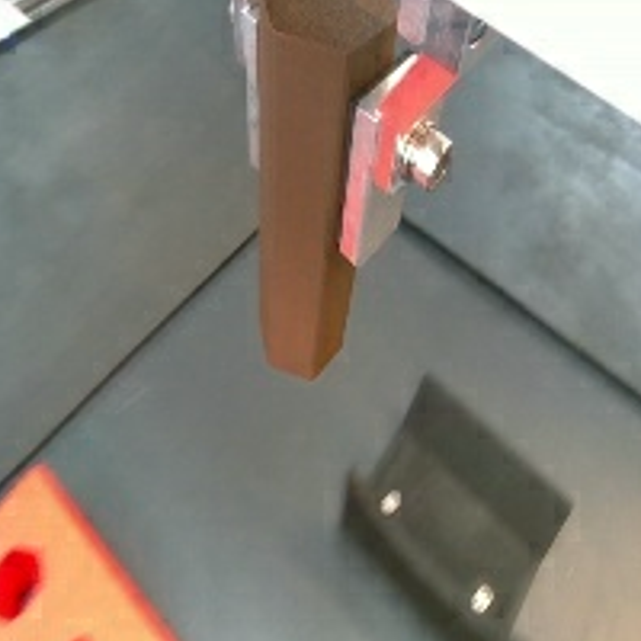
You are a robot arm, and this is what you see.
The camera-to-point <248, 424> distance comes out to 41.5 centimeters.
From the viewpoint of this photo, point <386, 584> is 36.3 centimeters away.
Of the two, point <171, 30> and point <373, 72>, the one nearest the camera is point <373, 72>.
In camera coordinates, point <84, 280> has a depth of 41.0 centimeters.
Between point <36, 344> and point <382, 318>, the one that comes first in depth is point <36, 344>.
